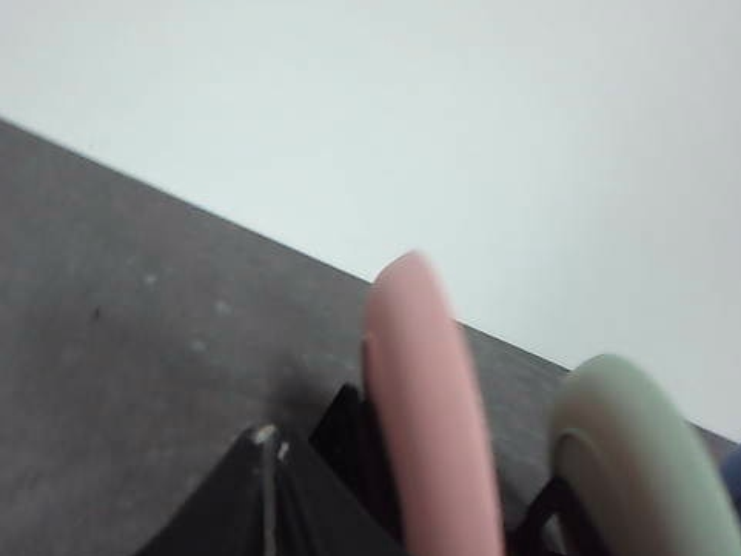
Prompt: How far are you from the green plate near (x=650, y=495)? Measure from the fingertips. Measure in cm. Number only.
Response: 28

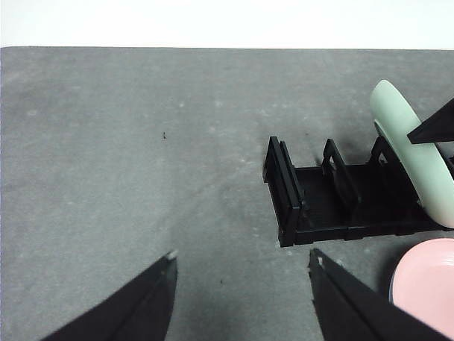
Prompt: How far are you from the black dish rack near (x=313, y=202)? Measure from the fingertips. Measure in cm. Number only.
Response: 35

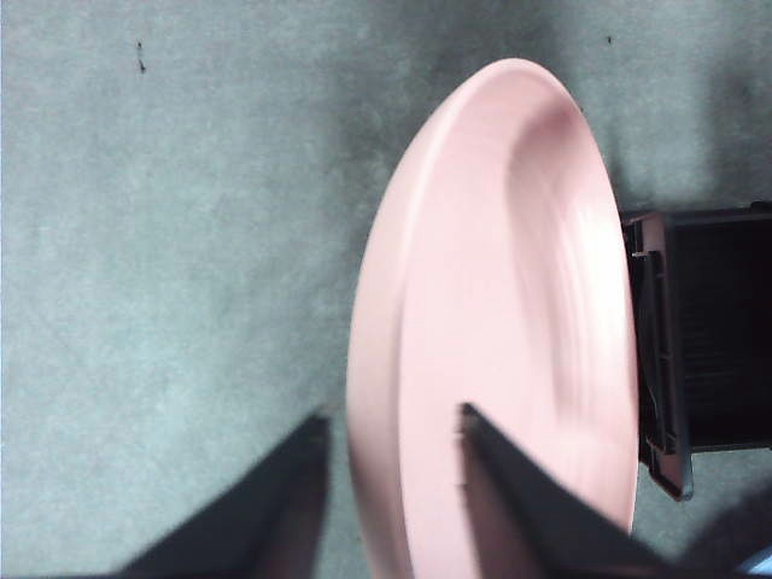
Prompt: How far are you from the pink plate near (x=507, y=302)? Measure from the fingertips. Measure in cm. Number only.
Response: 10

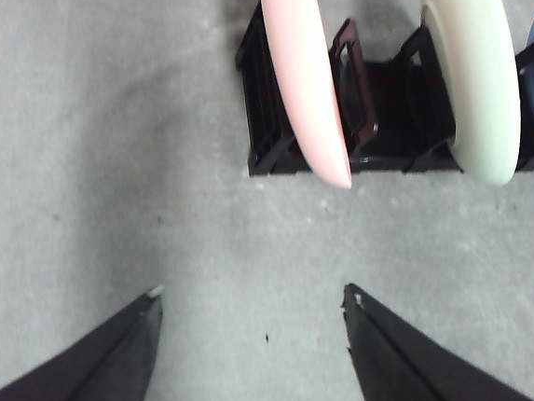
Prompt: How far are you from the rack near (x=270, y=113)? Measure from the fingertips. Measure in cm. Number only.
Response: 22

